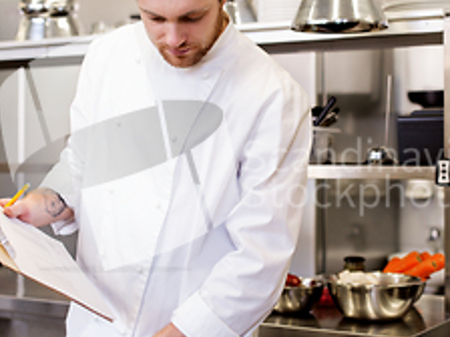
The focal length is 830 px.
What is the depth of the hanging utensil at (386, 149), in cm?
245.1
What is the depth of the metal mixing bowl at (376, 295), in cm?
221.5
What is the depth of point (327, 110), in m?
2.535
